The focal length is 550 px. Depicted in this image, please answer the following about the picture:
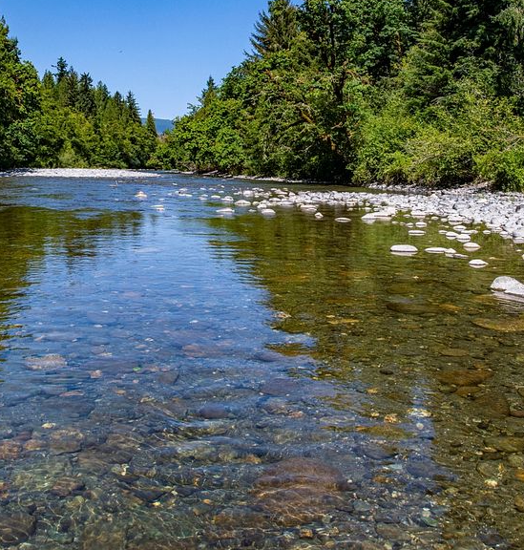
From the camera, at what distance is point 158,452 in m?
3.01

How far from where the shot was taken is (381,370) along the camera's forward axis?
4.29 metres

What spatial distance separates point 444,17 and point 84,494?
3045 centimetres

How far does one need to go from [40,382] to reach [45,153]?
2238 inches

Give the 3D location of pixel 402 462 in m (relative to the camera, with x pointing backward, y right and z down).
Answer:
(-3.06, 0.72, 0.96)

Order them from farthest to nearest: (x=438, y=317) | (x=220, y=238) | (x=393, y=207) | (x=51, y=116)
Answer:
(x=51, y=116) > (x=393, y=207) > (x=220, y=238) > (x=438, y=317)

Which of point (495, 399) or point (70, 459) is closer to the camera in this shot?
point (70, 459)

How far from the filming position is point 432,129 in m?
22.7

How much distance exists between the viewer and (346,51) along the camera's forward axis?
101 feet

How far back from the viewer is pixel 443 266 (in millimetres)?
7877

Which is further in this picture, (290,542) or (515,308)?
(515,308)

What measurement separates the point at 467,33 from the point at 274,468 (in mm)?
28137

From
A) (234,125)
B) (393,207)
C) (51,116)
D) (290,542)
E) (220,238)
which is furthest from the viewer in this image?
(51,116)

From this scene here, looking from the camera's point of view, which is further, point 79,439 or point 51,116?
point 51,116

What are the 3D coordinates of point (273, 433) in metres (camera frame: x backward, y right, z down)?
(-3.26, 0.05, 0.89)

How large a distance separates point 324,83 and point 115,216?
17513 mm

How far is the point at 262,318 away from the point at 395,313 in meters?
1.35

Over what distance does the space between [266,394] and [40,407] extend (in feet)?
4.75

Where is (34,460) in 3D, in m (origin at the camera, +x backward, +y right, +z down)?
(-2.85, -1.18, 0.95)

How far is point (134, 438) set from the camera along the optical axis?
3.12 m

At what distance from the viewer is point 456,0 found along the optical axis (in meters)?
26.7

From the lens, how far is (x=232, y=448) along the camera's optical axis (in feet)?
10.1

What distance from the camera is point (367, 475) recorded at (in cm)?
293
